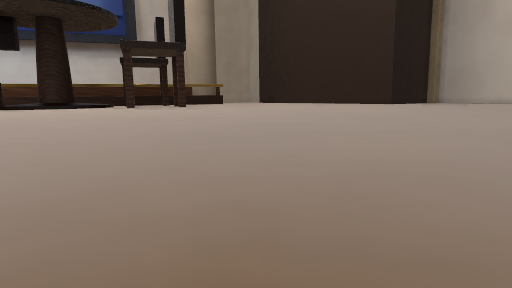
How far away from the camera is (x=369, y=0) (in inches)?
98.66

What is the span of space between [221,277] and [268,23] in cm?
468.6

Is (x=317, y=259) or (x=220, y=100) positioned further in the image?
(x=220, y=100)

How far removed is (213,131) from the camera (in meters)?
0.47

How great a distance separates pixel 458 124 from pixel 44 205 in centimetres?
58.9

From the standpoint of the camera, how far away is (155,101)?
11.895 feet

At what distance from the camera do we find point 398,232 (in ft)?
0.36

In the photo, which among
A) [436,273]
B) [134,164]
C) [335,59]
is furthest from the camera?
[335,59]

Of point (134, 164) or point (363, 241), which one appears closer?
point (363, 241)

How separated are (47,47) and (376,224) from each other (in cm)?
291.8

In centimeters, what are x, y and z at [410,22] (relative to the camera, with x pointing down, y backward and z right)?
(-89.6, -232.1, 113.9)

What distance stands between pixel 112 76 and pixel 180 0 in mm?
3896

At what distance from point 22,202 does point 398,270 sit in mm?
160

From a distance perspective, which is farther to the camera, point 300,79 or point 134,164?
point 300,79

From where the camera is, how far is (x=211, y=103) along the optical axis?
3850 millimetres

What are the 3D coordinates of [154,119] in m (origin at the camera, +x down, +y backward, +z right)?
(-0.063, -0.807, -0.260)

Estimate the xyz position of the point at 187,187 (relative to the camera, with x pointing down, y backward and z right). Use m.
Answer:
(0.023, -0.169, -0.037)

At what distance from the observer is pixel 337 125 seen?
546 millimetres

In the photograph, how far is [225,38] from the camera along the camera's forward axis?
20.485ft

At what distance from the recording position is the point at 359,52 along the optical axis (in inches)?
104.59

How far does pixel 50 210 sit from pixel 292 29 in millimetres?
3925

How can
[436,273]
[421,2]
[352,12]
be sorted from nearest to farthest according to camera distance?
[436,273]
[421,2]
[352,12]

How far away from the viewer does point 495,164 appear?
0.21 m
